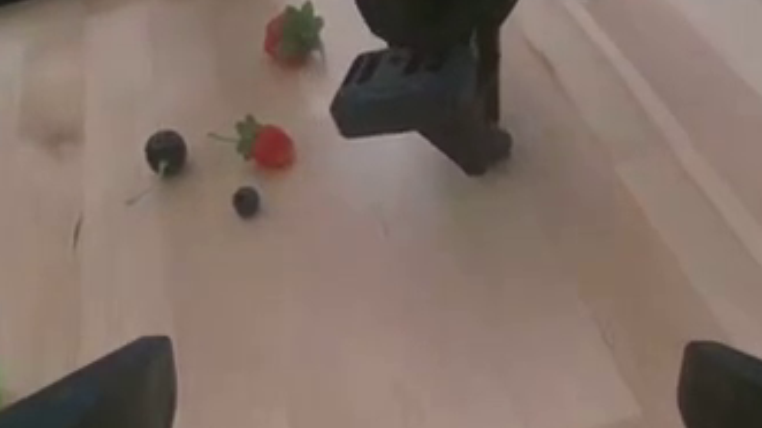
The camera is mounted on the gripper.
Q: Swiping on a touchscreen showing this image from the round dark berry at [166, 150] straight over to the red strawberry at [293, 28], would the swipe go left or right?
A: right
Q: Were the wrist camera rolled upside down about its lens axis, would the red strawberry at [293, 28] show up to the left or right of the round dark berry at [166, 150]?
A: left
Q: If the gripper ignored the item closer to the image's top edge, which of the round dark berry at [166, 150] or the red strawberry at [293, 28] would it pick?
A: the round dark berry
